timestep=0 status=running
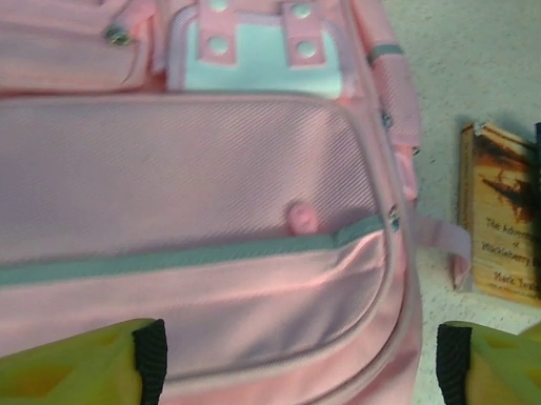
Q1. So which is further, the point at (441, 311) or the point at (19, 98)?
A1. the point at (441, 311)

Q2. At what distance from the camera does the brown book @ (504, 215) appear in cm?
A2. 37.7 cm

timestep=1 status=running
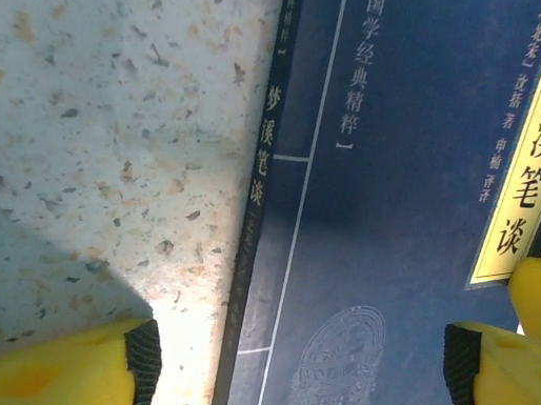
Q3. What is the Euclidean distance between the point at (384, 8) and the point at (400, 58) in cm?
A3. 1.2 cm

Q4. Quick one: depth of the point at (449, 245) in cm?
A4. 12.6 cm

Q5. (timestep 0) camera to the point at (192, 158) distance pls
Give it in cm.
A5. 23.3 cm

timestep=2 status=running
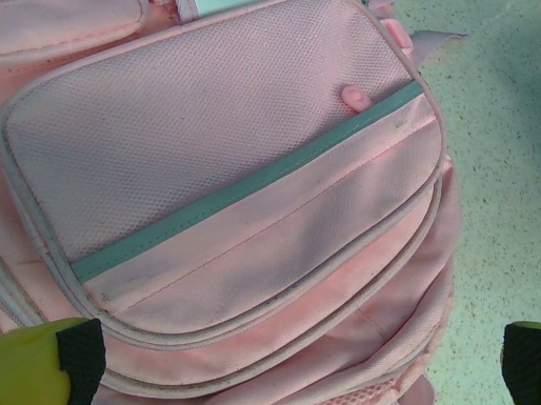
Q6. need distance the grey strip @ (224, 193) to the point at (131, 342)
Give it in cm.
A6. 7.8 cm

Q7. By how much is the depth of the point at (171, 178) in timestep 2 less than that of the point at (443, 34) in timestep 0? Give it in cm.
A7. 24.9 cm

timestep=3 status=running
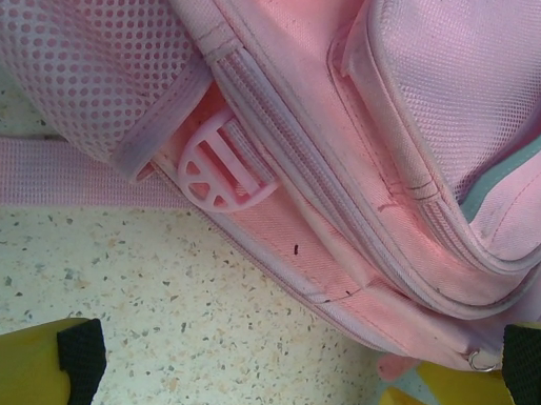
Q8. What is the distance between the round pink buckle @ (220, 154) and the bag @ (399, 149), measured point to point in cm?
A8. 6.3 cm

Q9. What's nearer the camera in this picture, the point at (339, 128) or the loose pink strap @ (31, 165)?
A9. the point at (339, 128)

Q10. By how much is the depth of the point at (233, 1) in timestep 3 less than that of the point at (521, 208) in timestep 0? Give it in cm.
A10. 26.6 cm

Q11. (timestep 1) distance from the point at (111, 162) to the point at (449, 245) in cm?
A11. 10.1 cm

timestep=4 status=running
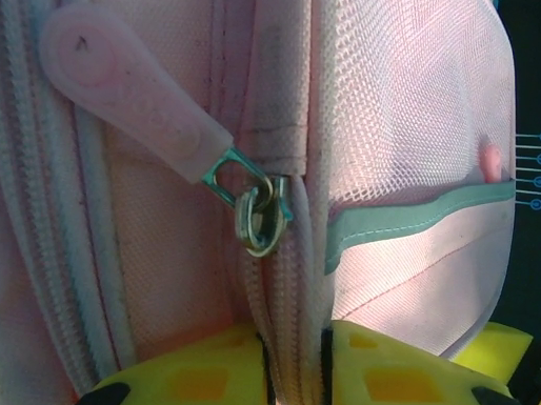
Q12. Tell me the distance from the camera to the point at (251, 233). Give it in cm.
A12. 6.6 cm

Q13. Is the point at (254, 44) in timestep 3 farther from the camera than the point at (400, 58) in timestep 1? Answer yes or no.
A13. yes

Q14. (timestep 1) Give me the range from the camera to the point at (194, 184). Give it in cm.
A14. 9.0 cm

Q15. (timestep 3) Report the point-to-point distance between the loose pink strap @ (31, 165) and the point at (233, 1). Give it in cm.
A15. 10.0 cm

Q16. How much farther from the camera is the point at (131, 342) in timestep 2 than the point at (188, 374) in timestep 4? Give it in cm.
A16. 10.7 cm

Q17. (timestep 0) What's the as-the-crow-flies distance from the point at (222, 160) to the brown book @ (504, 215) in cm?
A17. 28.8 cm

